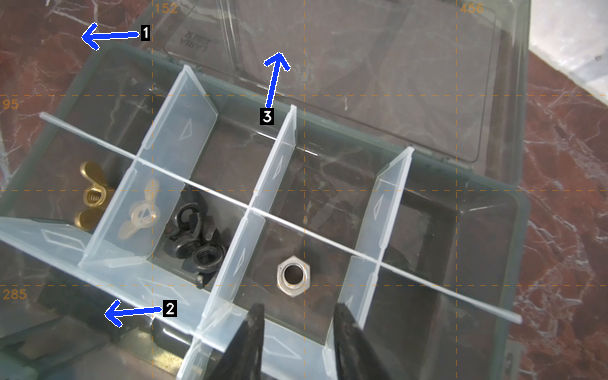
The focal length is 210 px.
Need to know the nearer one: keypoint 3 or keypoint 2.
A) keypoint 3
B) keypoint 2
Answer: B) keypoint 2
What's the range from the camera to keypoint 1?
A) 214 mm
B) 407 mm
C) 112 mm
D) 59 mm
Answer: A) 214 mm
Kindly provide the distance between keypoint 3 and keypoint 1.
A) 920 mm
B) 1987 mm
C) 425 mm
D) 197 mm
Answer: D) 197 mm
